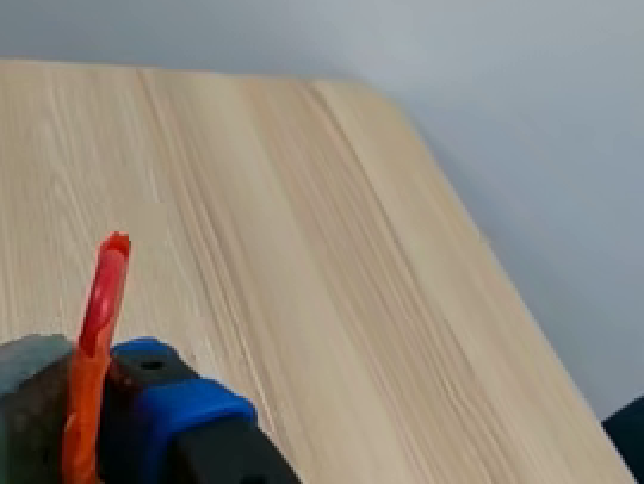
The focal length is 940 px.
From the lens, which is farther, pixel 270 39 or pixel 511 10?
pixel 270 39

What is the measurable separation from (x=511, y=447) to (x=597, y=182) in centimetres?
33.1

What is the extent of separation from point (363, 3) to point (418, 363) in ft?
1.110

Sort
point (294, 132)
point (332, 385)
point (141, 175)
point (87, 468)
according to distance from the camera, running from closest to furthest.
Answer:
point (87, 468)
point (332, 385)
point (141, 175)
point (294, 132)

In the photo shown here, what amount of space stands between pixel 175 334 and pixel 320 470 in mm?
121

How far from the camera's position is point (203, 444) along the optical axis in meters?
0.095

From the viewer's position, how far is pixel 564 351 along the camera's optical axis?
92.9 cm

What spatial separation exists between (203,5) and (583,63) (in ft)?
1.036

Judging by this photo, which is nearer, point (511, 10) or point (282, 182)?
point (282, 182)

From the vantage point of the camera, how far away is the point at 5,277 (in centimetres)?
55.3

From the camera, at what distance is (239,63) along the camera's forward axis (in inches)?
33.78

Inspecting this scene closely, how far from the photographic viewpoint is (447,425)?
1.880ft

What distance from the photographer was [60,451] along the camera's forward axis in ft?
0.373

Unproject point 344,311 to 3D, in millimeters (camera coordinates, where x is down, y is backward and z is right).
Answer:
(46, -623, 14)

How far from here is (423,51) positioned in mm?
815

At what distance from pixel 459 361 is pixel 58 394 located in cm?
52.5

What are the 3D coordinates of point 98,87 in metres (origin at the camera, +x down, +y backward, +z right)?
(-0.121, -0.731, -0.175)

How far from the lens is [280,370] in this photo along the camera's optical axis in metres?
0.565

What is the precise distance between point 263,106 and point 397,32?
129 millimetres

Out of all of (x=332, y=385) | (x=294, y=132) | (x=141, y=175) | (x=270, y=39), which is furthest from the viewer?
(x=270, y=39)

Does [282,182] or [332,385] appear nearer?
[332,385]

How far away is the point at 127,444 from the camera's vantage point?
106 millimetres

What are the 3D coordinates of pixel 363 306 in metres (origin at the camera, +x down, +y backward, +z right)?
(0.044, -0.631, 0.027)
